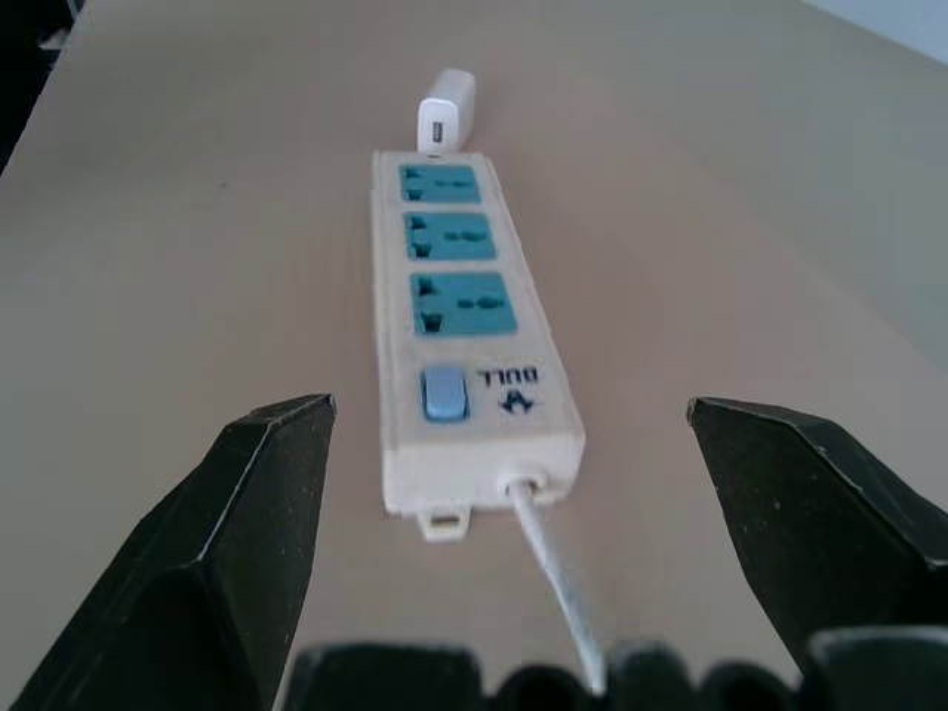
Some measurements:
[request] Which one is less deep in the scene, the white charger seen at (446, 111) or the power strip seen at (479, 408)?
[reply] The power strip
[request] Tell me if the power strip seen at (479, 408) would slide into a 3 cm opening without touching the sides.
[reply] No
